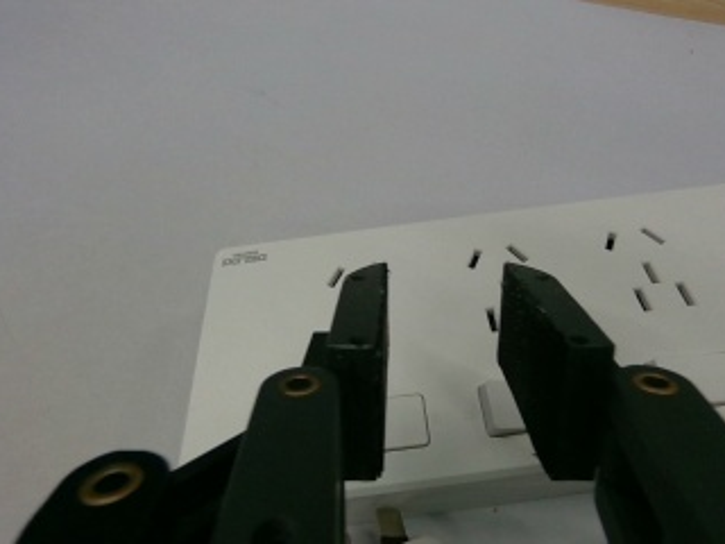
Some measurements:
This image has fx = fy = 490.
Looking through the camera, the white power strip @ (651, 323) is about 13 centimeters away.
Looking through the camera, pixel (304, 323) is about 15 centimeters away.
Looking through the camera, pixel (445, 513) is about 12 centimeters away.
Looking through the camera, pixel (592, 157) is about 21 centimeters away.
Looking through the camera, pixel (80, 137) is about 27 centimeters away.
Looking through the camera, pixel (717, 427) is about 6 centimeters away.
